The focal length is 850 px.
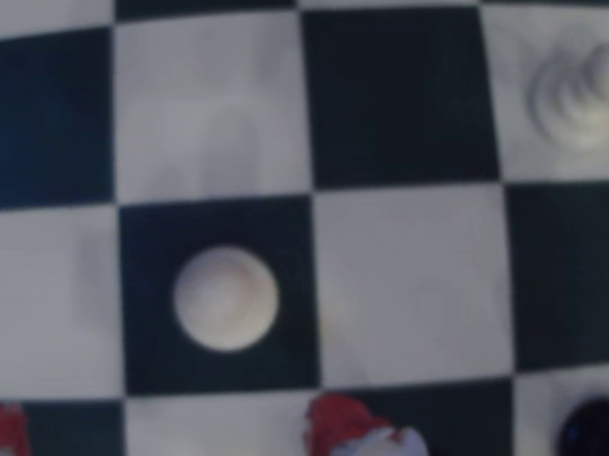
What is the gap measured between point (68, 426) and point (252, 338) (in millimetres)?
41

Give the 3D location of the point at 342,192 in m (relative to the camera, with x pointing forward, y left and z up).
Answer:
(0.161, -0.007, 0.007)

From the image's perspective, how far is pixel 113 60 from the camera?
163 millimetres

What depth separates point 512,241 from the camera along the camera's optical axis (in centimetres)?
16.1

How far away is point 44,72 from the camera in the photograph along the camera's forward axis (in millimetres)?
163

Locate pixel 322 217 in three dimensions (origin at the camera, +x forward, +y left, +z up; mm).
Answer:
(160, -4, 2)

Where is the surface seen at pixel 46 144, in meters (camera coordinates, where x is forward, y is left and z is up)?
(0.161, 0.051, 0.017)

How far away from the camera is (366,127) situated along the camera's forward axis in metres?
0.162

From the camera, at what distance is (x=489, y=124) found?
163mm

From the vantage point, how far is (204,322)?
13.9 cm

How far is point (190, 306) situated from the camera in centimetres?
13.8

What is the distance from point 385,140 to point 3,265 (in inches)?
3.09

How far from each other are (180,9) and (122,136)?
2.9 cm

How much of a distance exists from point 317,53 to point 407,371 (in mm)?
64

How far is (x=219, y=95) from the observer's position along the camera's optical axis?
0.533ft

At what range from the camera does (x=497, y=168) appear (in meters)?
0.162

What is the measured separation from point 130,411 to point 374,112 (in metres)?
0.074

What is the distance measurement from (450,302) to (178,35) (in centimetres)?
7.5
